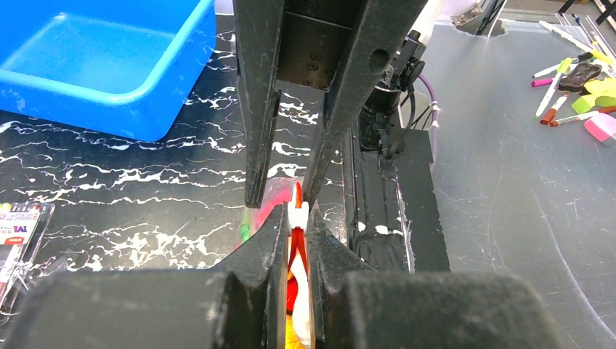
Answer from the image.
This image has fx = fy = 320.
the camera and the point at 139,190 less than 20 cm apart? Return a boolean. false
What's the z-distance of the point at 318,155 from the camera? ~14.0 cm
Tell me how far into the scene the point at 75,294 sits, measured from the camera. ~3.3 cm
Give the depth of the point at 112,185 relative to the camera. ~43.9 cm
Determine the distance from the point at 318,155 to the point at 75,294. ~11.4 cm
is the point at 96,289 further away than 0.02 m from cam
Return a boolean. true
